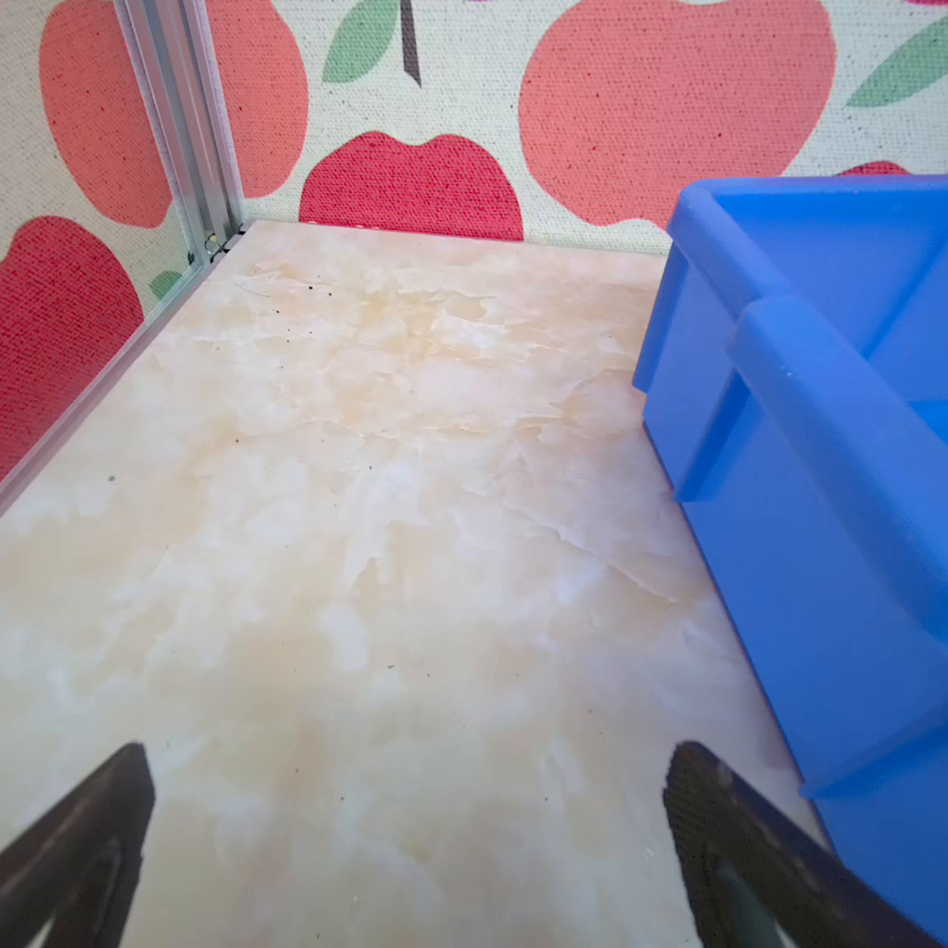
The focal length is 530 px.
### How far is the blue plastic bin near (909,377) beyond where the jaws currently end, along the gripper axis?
0.169 meters

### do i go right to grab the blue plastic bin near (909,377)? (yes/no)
Yes

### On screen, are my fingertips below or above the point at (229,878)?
Above

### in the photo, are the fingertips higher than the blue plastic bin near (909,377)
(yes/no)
No

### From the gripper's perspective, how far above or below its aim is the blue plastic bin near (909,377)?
Up by 0.012 meters

